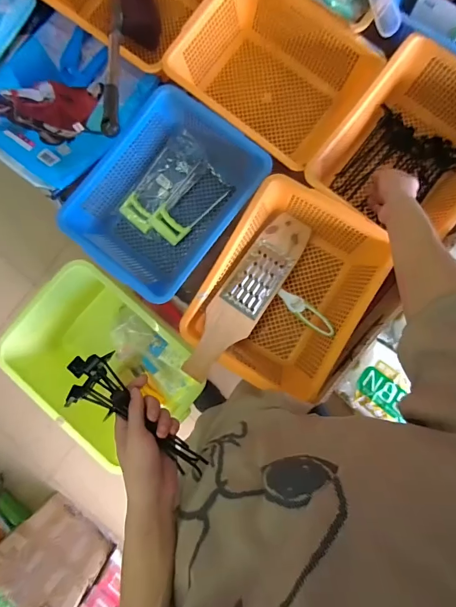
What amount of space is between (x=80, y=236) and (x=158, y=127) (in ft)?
0.94

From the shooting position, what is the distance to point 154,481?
0.42 meters

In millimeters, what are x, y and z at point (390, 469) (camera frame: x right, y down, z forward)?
(126, 129, 283)

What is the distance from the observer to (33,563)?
3.972ft

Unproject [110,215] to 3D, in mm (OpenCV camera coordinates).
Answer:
(-268, -200, 783)

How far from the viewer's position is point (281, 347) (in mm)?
792

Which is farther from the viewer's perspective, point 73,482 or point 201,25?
point 73,482

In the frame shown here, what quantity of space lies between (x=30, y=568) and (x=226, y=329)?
117.6cm

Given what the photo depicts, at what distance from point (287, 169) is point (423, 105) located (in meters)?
0.36

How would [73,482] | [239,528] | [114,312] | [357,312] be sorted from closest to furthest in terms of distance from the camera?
1. [239,528]
2. [357,312]
3. [114,312]
4. [73,482]

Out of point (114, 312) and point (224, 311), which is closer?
point (224, 311)

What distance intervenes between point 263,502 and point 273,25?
89.4 centimetres

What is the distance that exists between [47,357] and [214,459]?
838mm

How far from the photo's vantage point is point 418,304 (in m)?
0.48

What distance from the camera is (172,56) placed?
0.69 metres

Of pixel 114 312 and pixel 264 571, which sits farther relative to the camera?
pixel 114 312

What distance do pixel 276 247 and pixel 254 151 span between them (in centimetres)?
19.9

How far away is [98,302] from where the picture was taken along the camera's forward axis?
3.935ft

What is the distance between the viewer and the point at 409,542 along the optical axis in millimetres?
225

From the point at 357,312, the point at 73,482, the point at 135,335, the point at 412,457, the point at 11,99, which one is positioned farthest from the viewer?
the point at 73,482

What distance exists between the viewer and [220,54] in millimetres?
785

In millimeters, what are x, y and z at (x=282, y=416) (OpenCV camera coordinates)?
(77, 160, 511)

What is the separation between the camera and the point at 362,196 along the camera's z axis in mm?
779
